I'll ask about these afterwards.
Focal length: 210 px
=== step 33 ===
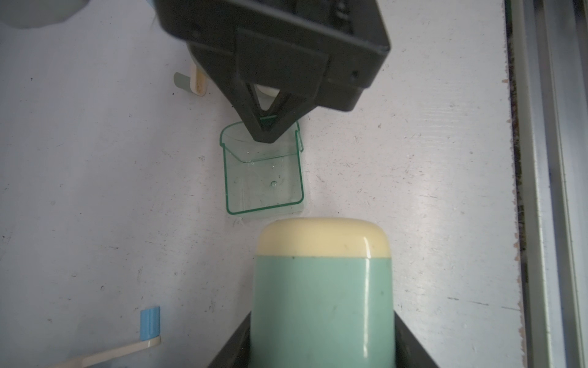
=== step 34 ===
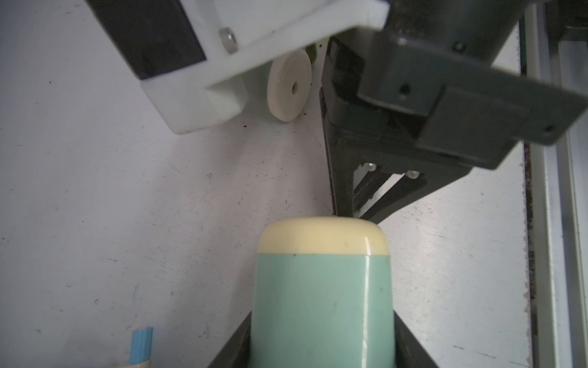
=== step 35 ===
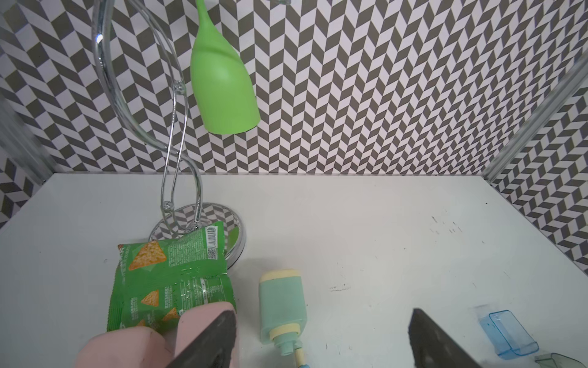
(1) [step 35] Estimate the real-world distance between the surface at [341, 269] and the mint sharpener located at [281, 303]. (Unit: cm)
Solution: 16.6 cm
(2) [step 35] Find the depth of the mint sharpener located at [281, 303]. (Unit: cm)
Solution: 24.2 cm
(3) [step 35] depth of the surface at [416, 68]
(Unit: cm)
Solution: 42.1 cm
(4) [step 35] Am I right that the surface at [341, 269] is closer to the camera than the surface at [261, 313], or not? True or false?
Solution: False
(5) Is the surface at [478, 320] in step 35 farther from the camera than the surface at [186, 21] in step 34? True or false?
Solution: True
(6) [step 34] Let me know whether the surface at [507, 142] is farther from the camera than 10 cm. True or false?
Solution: False
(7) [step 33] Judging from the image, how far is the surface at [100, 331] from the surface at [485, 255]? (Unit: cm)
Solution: 29.0 cm
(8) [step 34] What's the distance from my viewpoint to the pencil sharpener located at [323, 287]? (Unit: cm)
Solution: 7.0 cm
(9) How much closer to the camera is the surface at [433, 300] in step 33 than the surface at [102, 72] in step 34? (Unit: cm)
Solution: 9.5 cm
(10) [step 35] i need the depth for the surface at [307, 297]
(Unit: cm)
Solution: 33.7 cm
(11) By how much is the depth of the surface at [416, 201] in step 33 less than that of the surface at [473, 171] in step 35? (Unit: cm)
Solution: 53.7 cm
